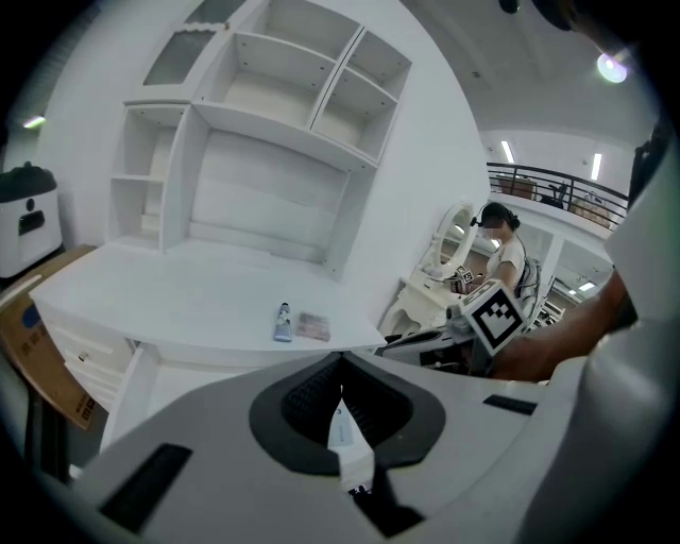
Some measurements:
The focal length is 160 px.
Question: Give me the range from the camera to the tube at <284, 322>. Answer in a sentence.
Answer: From the look of it, the tube at <284, 322> is 13.4 in from the camera.

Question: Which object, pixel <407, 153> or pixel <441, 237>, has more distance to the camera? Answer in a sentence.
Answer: Seen from the camera, of pixel <407, 153> and pixel <441, 237> the further one is pixel <441, 237>.

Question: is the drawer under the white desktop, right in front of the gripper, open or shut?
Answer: it's open

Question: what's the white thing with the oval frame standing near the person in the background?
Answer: it's a vanity table with an oval mirror.

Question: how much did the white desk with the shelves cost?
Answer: can't tell what it cost from a photo.

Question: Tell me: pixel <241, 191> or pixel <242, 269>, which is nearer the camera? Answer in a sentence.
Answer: When pixel <241, 191> and pixel <242, 269> are compared by distance to the camera, the closer is pixel <242, 269>.

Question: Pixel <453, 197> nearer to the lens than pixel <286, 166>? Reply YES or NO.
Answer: NO

